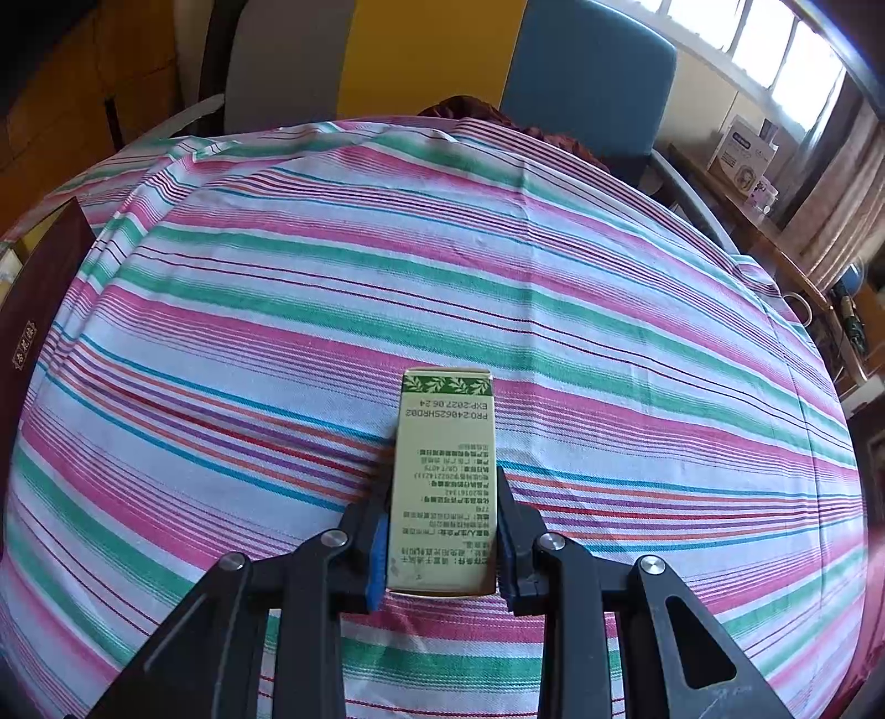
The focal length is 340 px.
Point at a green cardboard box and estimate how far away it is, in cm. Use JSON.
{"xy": [442, 481], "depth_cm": 9.6}
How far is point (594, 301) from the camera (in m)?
0.191
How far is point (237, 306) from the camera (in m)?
0.146
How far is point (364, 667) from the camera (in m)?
0.084
